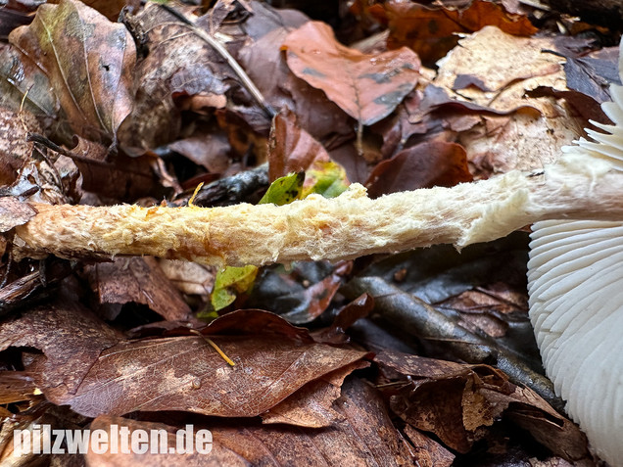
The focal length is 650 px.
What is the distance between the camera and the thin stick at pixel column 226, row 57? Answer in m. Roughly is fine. 0.21 m
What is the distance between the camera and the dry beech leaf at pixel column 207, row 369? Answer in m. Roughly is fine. 0.14 m
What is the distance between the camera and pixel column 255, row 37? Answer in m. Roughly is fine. 0.22 m
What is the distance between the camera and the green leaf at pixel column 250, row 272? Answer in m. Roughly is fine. 0.16 m
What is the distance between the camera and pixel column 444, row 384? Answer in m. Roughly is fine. 0.14 m
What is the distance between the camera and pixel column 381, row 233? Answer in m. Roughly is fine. 0.14 m
